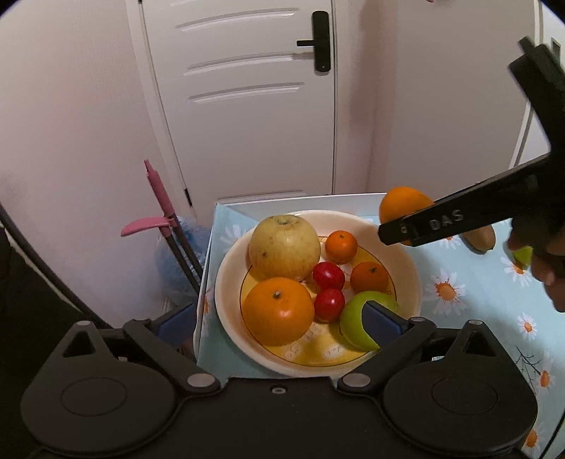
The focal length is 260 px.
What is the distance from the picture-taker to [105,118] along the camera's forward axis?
67.1cm

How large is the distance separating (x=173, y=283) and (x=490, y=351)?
961 millimetres

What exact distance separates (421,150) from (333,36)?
592 millimetres

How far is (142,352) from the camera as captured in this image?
2.91 inches

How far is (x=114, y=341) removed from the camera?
0.271 ft

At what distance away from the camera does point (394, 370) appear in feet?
0.213

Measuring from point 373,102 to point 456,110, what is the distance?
58.6cm

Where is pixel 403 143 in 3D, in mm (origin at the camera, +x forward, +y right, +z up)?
(860, 460, 384)

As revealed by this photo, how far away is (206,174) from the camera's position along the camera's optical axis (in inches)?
48.96

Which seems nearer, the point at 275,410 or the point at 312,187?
the point at 275,410

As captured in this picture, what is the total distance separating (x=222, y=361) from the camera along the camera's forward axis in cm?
21.9

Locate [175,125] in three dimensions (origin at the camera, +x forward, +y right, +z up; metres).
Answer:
(1.043, -0.476, 0.543)

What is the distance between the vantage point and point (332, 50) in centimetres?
85.0

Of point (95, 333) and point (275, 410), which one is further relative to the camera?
point (95, 333)

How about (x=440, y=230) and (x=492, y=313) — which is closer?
(x=440, y=230)

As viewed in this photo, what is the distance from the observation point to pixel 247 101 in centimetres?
100.0

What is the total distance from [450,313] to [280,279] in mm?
193

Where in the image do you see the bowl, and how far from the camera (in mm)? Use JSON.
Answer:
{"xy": [410, 279], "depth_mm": 243}
